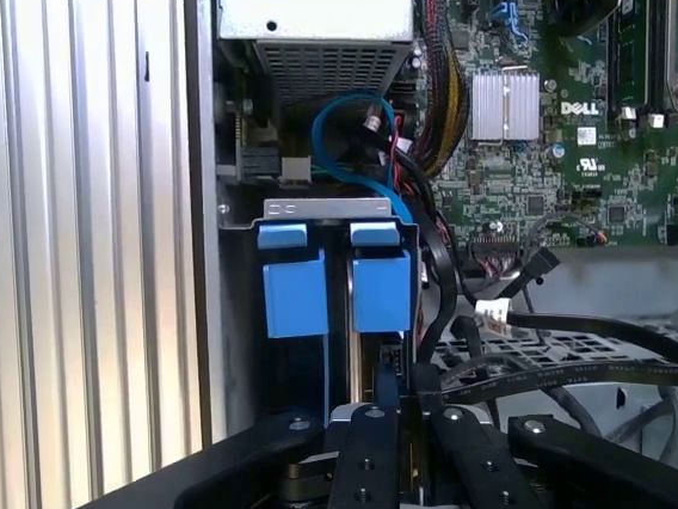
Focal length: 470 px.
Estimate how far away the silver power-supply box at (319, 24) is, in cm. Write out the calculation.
True span ≈ 6.2 cm
Endpoints: (219, 24), (412, 24)
Span in the image = 412 − 219 = 193 px
Distance from the camera = focal length × true span / span in the image = 470 × 6.2 / 193 = 15.1 cm
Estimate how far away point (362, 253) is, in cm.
16.7
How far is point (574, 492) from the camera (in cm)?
9.3
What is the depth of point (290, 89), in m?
0.207
